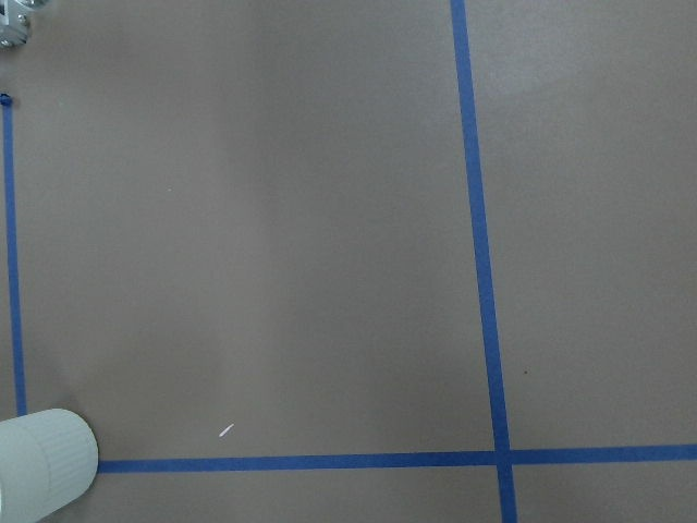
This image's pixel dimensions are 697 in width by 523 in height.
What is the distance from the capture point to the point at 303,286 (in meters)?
0.38

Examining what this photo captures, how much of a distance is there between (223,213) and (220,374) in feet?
0.41

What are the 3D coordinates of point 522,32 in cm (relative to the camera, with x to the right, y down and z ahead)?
(12.3, -16.2, 35.8)

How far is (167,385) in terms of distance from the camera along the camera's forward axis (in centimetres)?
40.2

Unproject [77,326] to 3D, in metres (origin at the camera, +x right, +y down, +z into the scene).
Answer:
(-0.228, 0.056, 0.422)

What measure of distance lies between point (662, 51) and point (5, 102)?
527 mm

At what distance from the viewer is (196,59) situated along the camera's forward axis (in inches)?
16.21

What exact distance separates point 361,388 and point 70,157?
31.5cm

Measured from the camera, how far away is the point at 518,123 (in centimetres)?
35.5

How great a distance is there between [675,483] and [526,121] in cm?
25.8

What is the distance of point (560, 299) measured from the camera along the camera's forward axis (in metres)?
0.34

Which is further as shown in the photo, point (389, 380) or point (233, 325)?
point (233, 325)

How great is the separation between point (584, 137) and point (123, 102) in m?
0.36

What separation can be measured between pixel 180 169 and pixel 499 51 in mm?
261

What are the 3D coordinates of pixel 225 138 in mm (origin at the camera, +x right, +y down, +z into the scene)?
(-99, -97, 402)

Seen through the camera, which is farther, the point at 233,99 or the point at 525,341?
the point at 233,99

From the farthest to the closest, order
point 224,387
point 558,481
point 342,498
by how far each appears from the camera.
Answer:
1. point 224,387
2. point 342,498
3. point 558,481

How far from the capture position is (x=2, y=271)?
1.448ft

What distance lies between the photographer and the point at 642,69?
0.34 metres

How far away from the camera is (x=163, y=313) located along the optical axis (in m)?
0.41

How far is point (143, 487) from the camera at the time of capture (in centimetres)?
40.2

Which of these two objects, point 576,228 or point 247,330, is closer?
point 576,228

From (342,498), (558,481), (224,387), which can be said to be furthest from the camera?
(224,387)
